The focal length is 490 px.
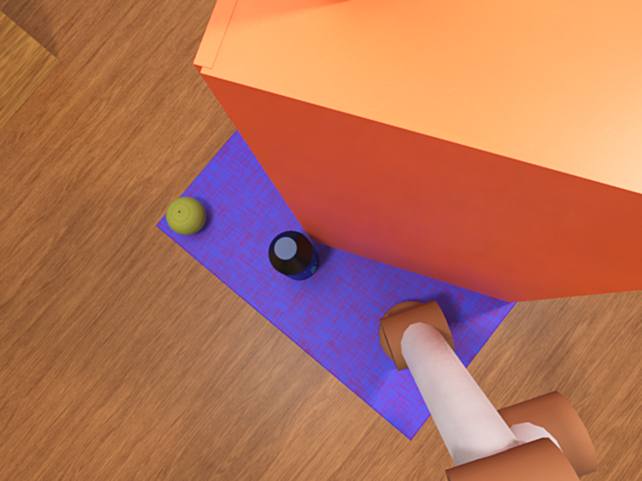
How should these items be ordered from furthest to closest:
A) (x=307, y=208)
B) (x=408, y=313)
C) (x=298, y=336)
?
(x=298, y=336)
(x=408, y=313)
(x=307, y=208)

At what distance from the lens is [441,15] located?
244mm

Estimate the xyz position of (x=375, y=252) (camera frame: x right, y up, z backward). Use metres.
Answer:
(0.078, -0.016, -0.688)

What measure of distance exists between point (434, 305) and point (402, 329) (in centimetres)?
5.6

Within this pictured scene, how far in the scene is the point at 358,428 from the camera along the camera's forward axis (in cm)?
145.0

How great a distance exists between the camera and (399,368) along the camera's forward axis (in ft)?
2.141

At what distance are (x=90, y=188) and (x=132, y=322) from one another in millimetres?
479

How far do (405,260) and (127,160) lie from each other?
1277 millimetres

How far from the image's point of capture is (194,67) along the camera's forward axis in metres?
1.679

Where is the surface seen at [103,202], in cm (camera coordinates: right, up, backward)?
(-72.7, 12.8, -163.0)

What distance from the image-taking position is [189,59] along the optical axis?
1.685 meters

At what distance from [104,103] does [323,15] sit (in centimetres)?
166.1

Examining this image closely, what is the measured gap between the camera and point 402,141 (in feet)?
0.831

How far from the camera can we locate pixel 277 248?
0.651 metres

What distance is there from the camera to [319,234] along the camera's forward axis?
69.7 centimetres

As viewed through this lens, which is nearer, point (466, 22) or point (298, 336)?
point (466, 22)

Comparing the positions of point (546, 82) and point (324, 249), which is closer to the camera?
point (546, 82)

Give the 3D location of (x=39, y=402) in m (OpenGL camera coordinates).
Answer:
(-0.892, -0.513, -1.543)

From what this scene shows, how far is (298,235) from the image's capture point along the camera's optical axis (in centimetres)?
68.9

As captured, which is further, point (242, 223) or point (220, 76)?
point (242, 223)

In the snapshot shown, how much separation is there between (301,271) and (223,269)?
0.178 metres

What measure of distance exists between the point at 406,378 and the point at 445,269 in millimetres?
213

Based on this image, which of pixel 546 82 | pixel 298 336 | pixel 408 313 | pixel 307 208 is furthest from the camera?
pixel 298 336
